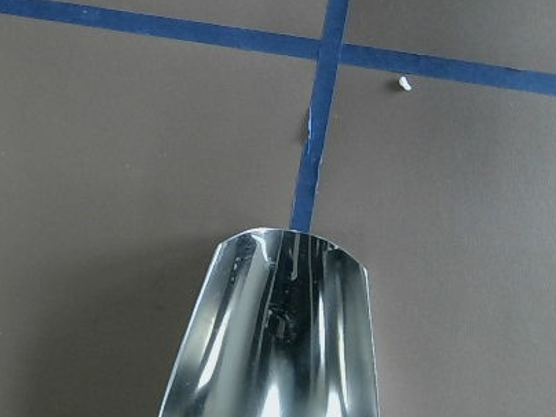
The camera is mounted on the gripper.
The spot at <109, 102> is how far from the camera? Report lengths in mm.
314 mm.

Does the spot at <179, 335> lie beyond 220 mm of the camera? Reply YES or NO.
YES.

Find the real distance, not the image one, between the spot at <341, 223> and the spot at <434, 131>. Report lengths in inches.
2.5 in.

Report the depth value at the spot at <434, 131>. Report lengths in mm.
316 mm.

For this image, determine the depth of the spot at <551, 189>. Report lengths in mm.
316 mm.

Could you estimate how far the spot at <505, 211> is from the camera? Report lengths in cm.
31.5 cm.

